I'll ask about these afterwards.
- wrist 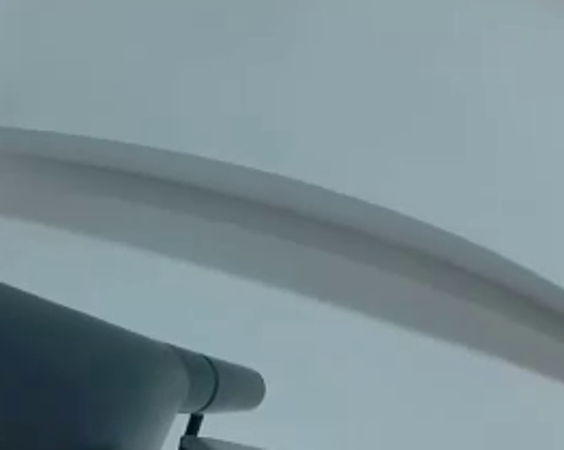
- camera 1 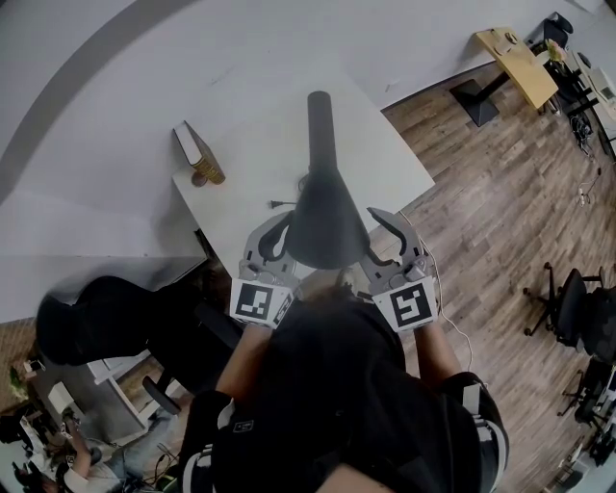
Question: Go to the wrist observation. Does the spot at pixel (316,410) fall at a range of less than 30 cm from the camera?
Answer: no

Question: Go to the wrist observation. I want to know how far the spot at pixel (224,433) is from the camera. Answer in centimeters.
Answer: 55.7 cm

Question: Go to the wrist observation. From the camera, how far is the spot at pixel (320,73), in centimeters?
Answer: 59.7 cm

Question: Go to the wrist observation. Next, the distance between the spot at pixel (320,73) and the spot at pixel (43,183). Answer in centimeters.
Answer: 59.6 cm

